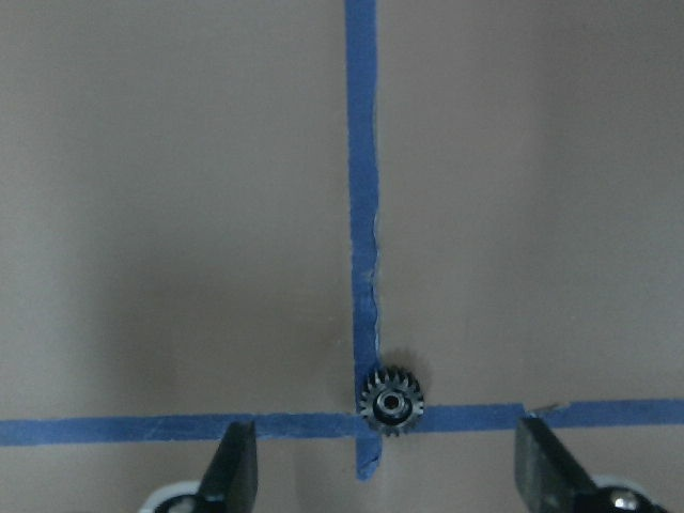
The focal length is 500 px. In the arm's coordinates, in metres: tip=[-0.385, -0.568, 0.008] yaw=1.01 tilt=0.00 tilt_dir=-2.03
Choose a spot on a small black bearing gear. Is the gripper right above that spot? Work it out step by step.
Small black bearing gear: pixel (392, 406)
Where the gripper would land: (381, 422)
Gap right in the picture ≈ 0.004 m
Gap up in the picture ≈ 0.005 m
Picture right, in the arm's axes = (cos(yaw), sin(yaw)) = (cos(1.01), sin(1.01)) = (0.532, 0.847)
Picture up, in the arm's axes = (-sin(yaw), cos(yaw)) = (-0.847, 0.532)
Move = gap right × picture right + gap up × picture up = 0.004 × (0.532, 0.847) + 0.005 × (-0.847, 0.532) = (-0.002, 0.006) m
New position = tip + move = (-0.385, -0.568) + (-0.002, 0.006) = (-0.387, -0.562) m
Length of the move = √((-0.002)² + 0.006²) = 0.006 m
Lined up (within 0.02 m)? 0.006 < 0.02, so yes
